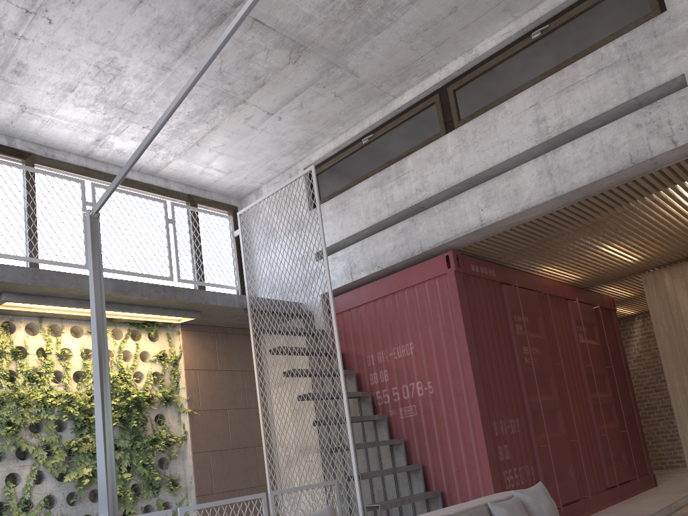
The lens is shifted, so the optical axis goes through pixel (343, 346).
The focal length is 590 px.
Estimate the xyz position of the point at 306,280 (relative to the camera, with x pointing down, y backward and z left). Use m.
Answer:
(-0.86, -7.65, 0.49)

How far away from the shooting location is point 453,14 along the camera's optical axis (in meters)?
5.54

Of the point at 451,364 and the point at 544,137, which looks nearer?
the point at 544,137

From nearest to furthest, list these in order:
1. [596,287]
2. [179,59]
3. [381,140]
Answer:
1. [179,59]
2. [381,140]
3. [596,287]

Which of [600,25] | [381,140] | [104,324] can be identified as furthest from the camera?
[381,140]

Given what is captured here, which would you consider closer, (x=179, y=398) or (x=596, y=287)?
(x=179, y=398)

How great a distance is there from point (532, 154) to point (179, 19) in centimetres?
346

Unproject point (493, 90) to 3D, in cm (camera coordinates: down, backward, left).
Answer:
(-261, -599, -152)

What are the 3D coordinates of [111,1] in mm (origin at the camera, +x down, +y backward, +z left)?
(-2843, -4854, 1912)

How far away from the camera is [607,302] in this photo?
31.3 ft

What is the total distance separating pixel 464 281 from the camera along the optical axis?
639cm

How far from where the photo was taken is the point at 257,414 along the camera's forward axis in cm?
778

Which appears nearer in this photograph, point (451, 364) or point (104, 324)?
point (104, 324)

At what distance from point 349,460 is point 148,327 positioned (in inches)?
112

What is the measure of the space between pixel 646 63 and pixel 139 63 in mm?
4525

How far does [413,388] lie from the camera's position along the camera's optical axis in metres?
6.54

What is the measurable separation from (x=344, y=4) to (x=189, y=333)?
4027 mm

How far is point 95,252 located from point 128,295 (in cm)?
281

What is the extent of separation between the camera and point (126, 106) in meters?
6.21

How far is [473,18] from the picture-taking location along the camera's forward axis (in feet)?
18.5

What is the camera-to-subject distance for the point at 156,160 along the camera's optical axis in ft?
24.0

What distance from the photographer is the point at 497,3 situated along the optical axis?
5.48 metres

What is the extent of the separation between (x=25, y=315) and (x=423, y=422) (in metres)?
4.33
